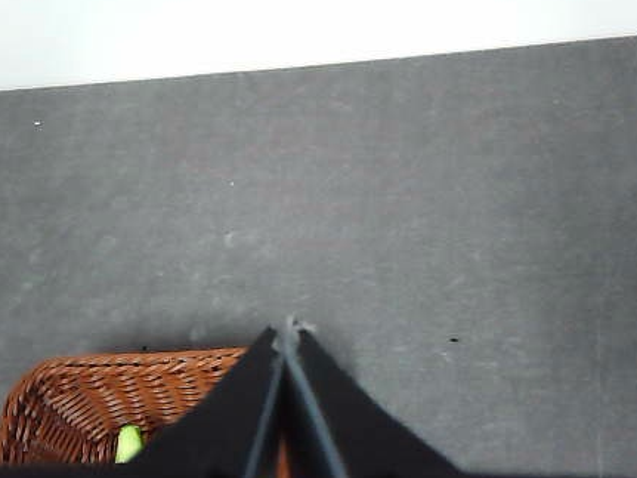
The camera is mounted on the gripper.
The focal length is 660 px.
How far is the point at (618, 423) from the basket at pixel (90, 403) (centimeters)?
33.0 cm
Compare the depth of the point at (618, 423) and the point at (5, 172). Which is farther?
the point at (5, 172)
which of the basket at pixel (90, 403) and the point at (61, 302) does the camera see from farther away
the point at (61, 302)
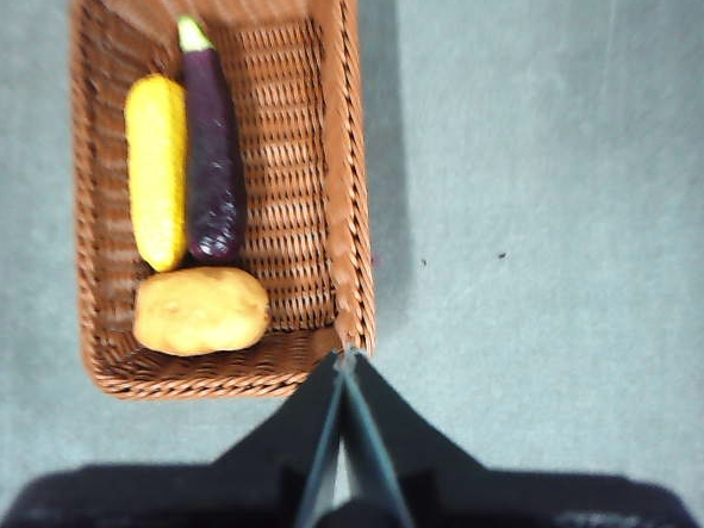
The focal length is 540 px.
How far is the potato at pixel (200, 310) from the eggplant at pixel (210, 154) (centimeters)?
10.1 cm
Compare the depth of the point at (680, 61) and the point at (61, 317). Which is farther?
the point at (61, 317)
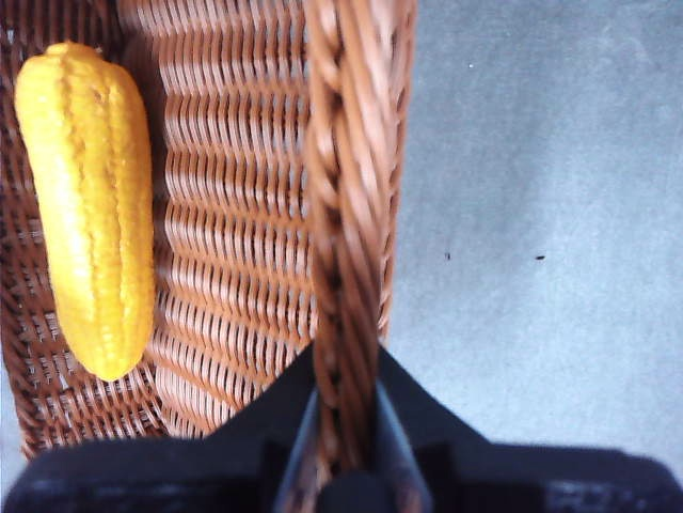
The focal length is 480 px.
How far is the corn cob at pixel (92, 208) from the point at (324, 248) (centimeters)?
13.6 cm
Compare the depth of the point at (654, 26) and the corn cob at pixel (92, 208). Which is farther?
the point at (654, 26)
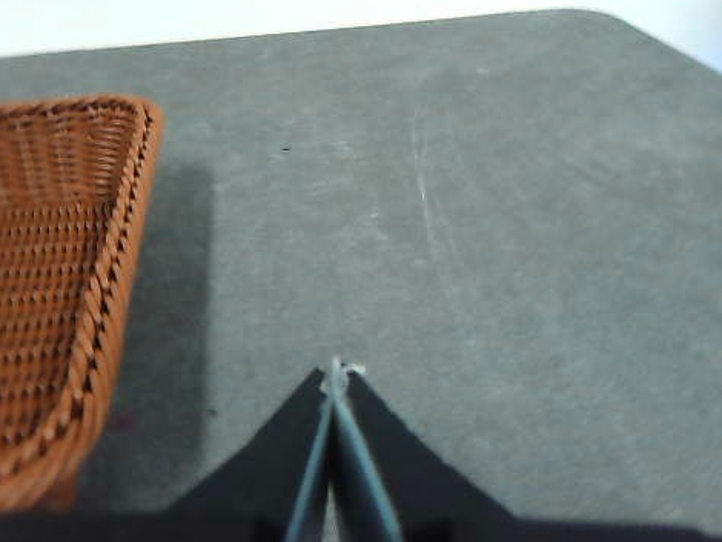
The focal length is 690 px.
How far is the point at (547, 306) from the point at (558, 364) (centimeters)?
4.0 cm
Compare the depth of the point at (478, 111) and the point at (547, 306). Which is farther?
the point at (478, 111)
